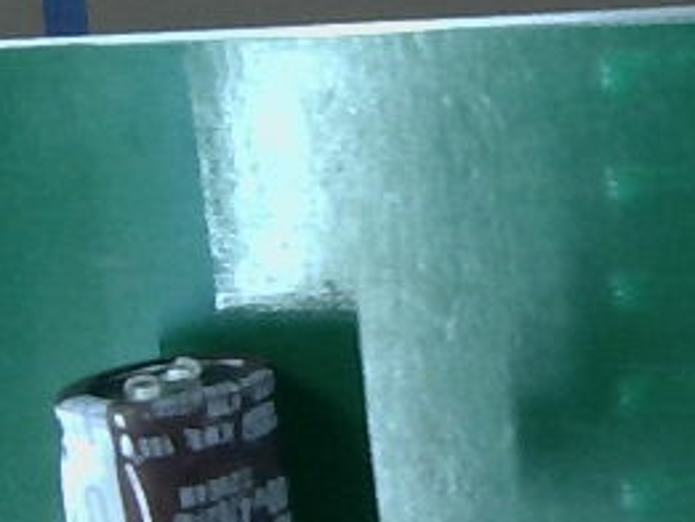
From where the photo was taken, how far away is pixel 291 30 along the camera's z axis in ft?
0.616

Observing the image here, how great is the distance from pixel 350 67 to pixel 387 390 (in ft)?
0.163

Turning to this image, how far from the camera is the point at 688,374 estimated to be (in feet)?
0.573

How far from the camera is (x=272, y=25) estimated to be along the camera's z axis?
0.257m

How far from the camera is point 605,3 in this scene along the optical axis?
0.759 ft

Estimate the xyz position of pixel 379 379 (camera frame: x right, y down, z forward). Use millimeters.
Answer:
(5, 18, 193)

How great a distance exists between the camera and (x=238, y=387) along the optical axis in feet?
0.621

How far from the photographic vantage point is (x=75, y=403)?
0.189 meters

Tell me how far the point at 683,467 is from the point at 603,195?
0.137 ft

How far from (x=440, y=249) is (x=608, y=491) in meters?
0.044

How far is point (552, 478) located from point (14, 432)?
0.298 feet

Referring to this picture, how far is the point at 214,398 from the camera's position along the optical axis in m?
0.187

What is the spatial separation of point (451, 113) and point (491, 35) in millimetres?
13

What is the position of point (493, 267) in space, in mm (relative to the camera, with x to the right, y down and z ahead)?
(22, 1, 182)

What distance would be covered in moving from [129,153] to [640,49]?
82mm

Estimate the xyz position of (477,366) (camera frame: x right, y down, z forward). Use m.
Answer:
(0.020, 0.016, 0.186)

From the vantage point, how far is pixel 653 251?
0.568 feet

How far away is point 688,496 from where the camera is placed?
0.583 ft
